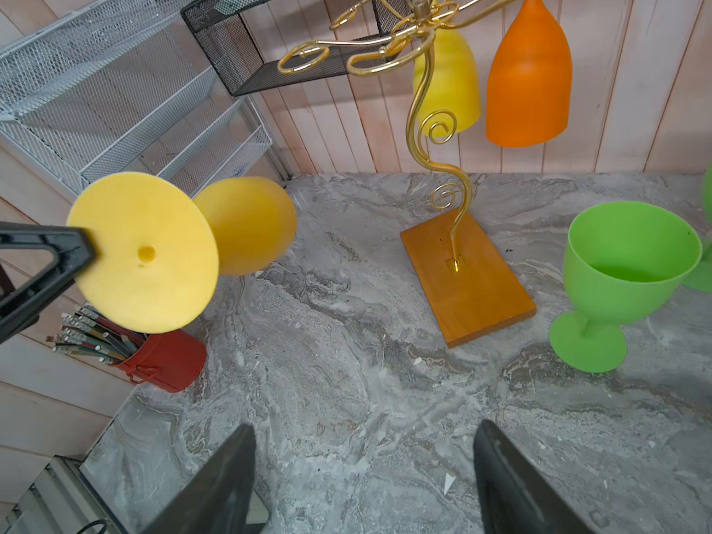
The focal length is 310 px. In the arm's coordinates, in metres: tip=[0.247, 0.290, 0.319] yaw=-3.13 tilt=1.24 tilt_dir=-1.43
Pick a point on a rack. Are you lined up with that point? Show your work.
Rack: pixel (469, 279)
Spot straight below the gripper: (472, 532)
Error right in the picture ≈ 0.059 m
Error up in the picture ≈ 0.265 m
Picture right, in the arm's axes = (cos(yaw), sin(yaw)) = (cos(-3.13), sin(-3.13)) = (-1.000, -0.012)
Picture up, in the arm's axes = (-sin(yaw), cos(yaw)) = (0.012, -1.000)
Move = error right × picture right + error up × picture up = 0.059 × (-1.000, -0.012) + 0.265 × (0.012, -1.000) = (-0.056, -0.266) m
New position = tip + move = (0.247, 0.290) + (-0.056, -0.266) = (0.191, 0.024) m
Length of the move = √((-0.056)² + (-0.266)²) = 0.272 m
Lined up (within 0.02 m)? 0.272 ≥ 0.02, so no
